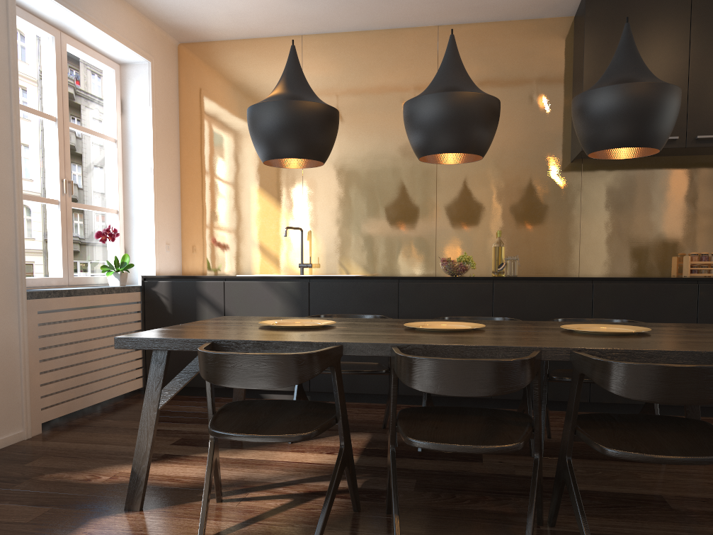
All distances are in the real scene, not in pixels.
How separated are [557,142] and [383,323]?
2.53 m

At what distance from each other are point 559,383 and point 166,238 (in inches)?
125

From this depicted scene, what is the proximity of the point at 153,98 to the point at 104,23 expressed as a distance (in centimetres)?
70

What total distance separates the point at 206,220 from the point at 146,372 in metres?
1.38

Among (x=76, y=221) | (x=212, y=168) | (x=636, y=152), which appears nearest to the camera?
(x=636, y=152)

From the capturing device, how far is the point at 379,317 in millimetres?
3646

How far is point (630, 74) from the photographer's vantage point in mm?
2489

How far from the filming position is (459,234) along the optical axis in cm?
489

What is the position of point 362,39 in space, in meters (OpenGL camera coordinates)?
(0.05, 1.77, -5.03)

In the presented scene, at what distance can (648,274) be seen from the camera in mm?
4631

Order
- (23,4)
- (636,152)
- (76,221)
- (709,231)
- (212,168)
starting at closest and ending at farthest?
(636,152) → (23,4) → (709,231) → (212,168) → (76,221)

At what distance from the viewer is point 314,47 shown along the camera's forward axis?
5.10 meters

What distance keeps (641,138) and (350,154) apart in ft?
9.41

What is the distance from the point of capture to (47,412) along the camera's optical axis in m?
3.58

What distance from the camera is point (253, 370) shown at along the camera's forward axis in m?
1.99

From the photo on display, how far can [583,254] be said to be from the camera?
472 cm

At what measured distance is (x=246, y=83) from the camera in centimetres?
521

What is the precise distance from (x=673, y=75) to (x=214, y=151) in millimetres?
3418

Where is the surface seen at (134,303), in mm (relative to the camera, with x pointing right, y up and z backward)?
(-1718, -280, -4829)

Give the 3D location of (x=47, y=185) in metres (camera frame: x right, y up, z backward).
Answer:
(-12.09, 3.19, -24.76)

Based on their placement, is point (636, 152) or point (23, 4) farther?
point (23, 4)

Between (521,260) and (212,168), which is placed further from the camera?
(212,168)

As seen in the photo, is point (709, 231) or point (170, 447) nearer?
point (170, 447)
